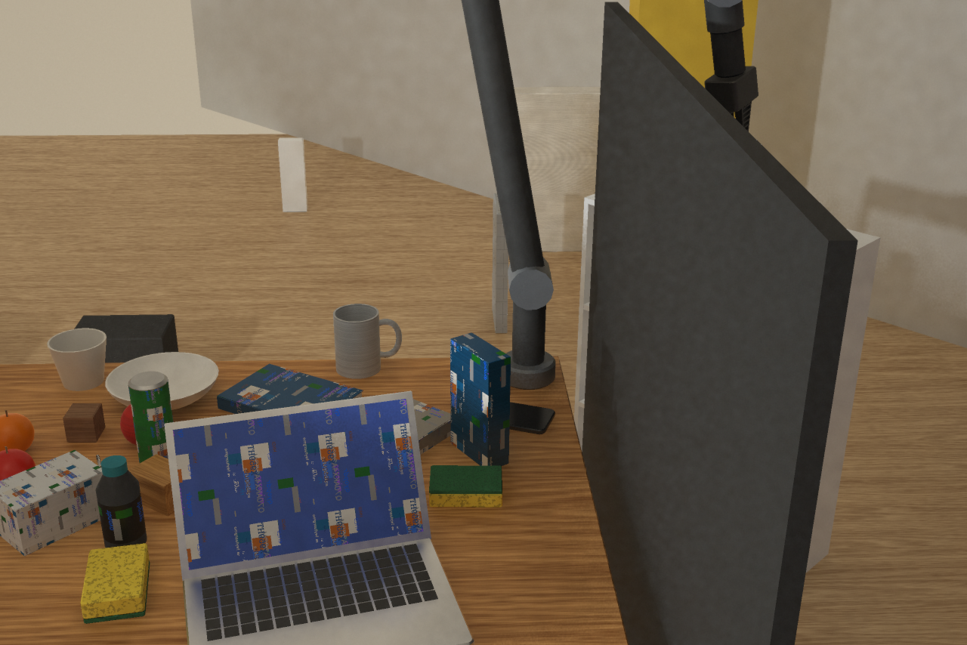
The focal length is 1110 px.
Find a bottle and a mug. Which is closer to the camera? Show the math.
Bottle: pixel (120, 504), depth ~ 136.3 cm
Mug: pixel (360, 341), depth ~ 179.7 cm
Comparison: 136.3 < 179.7
Closer to the camera: bottle
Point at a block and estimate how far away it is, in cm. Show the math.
Location: (84, 422)
Edge pixels: (84, 403), (84, 442)
Size in the image = 442 - 403 = 39 px
Real size ~ 5.6 cm
Distance = focal length * real size / size in the image = 1110 * 5.6 / 39 = 159.4 cm
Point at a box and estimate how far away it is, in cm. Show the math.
Location: (480, 399)
Edge pixels: (480, 338), (480, 464)
Size in the image = 464 - 338 = 126 px
Real size ~ 18.2 cm
Distance = focal length * real size / size in the image = 1110 * 18.2 / 126 = 160.3 cm
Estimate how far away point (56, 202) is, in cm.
496.1
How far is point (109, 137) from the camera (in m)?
5.948
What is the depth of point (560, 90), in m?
4.216
